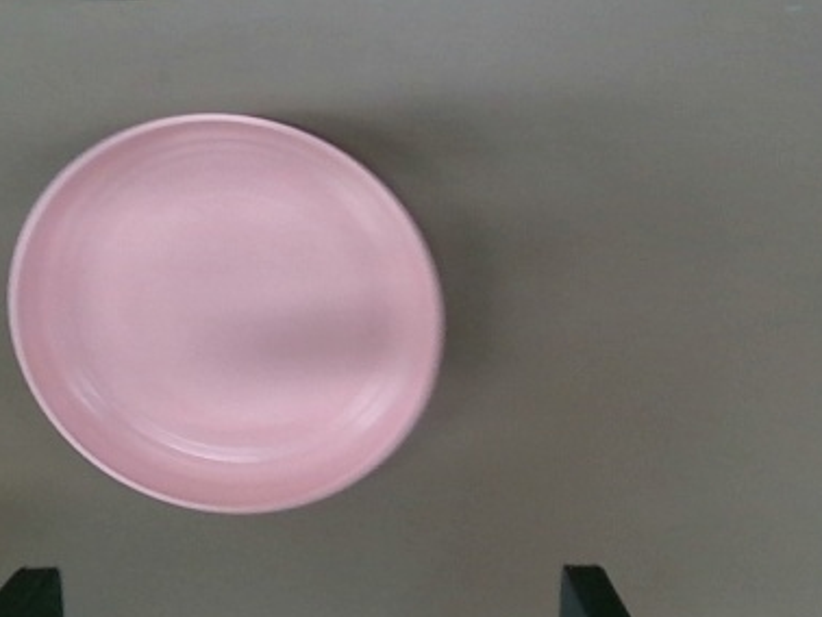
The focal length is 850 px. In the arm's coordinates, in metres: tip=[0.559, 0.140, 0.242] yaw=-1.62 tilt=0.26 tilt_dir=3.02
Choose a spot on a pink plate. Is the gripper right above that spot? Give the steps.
Pink plate: pixel (227, 309)
Where the gripper would land: (354, 224)
Gap right in the picture ≈ -0.063 m
Gap up in the picture ≈ -0.044 m
Picture right, in the arm's axes = (cos(yaw), sin(yaw)) = (cos(-1.62), sin(-1.62)) = (-0.049, -0.999)
Picture up, in the arm's axes = (-sin(yaw), cos(yaw)) = (0.999, -0.049)
Move = gap right × picture right + gap up × picture up = -0.063 × (-0.049, -0.999) + (-0.044) × (0.999, -0.049) = (-0.041, 0.065) m
Goal = tip + move = (0.559, 0.140) + (-0.041, 0.065) = (0.518, 0.205) m
Length of the move = √((-0.041)² + 0.065²) = 0.077 m
Lined up (within 0.02 m)? 0.077 ≥ 0.02, so no
